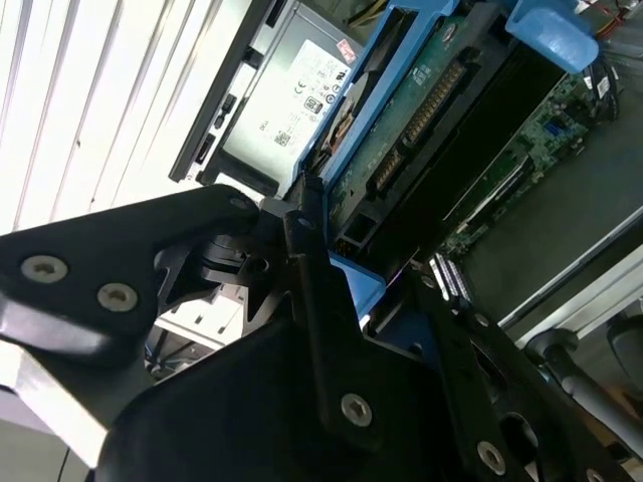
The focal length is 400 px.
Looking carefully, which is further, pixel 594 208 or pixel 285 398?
pixel 594 208

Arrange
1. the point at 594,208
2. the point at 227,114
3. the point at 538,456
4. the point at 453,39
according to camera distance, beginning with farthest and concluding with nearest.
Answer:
the point at 594,208 > the point at 227,114 > the point at 453,39 > the point at 538,456

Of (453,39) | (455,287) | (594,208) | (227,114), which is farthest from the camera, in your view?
(455,287)

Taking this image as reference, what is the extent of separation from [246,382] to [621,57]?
1.417 feet

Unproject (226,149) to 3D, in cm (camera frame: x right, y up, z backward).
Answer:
(-7.2, 7.0, -30.8)

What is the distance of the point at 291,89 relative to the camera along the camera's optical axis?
283 mm

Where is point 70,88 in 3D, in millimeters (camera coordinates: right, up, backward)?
(-278, 168, -440)

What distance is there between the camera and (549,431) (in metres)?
0.089

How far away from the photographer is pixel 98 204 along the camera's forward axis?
51.9cm

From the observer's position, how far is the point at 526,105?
0.108m

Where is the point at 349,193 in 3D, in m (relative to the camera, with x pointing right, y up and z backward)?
(0.010, 0.016, -0.138)

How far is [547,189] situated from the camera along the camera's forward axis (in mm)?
449

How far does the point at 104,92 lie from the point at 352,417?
0.491m

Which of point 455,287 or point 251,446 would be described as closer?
point 251,446

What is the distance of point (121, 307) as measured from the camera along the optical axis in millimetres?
67

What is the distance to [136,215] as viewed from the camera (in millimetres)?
87

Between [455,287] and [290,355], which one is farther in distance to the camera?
[455,287]

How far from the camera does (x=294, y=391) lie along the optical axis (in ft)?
0.231

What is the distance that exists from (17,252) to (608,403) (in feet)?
2.323

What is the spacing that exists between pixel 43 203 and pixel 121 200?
105 mm

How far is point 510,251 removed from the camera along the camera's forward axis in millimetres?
446

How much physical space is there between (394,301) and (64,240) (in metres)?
0.090

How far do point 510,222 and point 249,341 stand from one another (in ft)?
1.546
